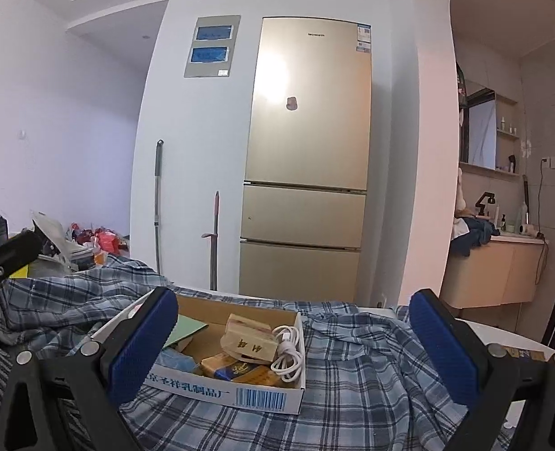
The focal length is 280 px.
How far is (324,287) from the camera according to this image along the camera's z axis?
3.889ft

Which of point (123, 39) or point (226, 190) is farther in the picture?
point (123, 39)

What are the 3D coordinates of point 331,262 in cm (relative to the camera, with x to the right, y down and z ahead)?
(22.9, 16.0, 116.6)

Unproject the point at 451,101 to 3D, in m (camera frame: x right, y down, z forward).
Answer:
(0.873, -0.616, 1.089)

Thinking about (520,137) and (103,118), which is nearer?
(520,137)

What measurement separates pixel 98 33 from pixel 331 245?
3.149 meters

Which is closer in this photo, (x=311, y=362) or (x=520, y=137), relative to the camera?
(x=311, y=362)

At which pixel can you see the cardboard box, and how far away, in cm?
(247, 397), 23.7 cm

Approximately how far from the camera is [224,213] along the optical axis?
1711 millimetres

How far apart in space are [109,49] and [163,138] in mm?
2112

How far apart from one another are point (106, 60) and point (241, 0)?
2081 millimetres

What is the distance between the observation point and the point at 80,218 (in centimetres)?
260.9

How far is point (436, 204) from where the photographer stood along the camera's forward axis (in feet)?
3.841

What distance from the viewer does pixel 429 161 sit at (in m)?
1.149

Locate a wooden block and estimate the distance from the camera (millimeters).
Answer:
(247, 338), 273 millimeters

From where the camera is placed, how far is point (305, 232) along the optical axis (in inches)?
45.96

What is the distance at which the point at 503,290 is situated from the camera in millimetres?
1187

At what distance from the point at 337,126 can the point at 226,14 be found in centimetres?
132.5

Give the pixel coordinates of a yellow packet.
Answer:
[238, 370]

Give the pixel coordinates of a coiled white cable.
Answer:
(289, 352)

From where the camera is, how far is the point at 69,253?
0.509 m
